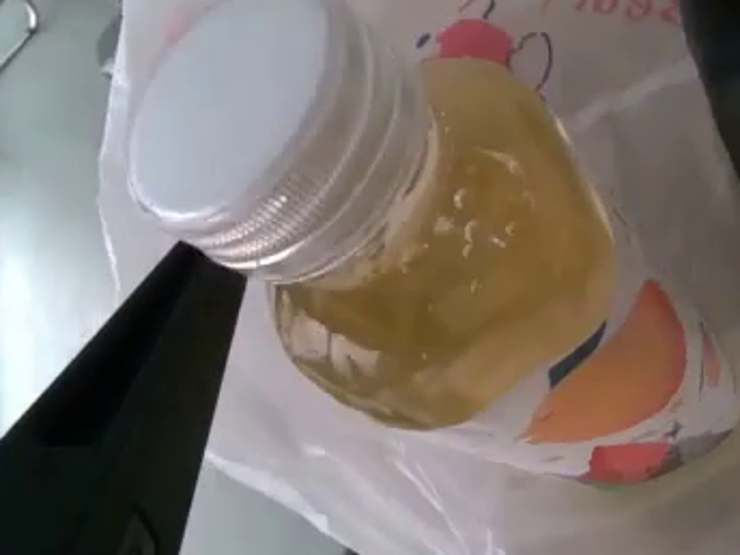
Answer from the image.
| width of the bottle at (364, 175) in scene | 5.8 centimetres |
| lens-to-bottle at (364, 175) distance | 9.0 centimetres |
